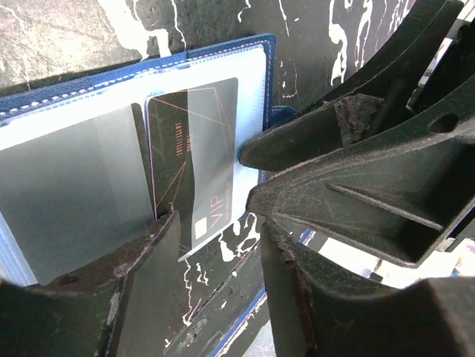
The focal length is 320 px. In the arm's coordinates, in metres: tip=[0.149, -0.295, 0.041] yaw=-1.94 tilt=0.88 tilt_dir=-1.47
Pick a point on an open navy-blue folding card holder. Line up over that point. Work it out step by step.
Open navy-blue folding card holder: pixel (2, 111)
Going straight down, the gripper lands at: (192, 205)
Error right in the picture ~ -0.065 m
Error up in the picture ~ 0.062 m
Picture right, in the arm's axes = (cos(yaw), sin(yaw)) = (cos(-1.94), sin(-1.94)) = (-0.361, -0.933)
Picture up, in the arm's axes = (-sin(yaw), cos(yaw)) = (0.933, -0.361)
Move = error right * picture right + error up * picture up = -0.065 * (-0.361, -0.933) + 0.062 * (0.933, -0.361) = (0.081, 0.038) m
Goal = tip + move = (0.149, -0.295) + (0.081, 0.038) = (0.230, -0.257) m
Distance to move = sqrt(0.081**2 + 0.038**2) = 0.089 m
Lined up before moving (within 0.02 m)? 0.089 >= 0.02, so no
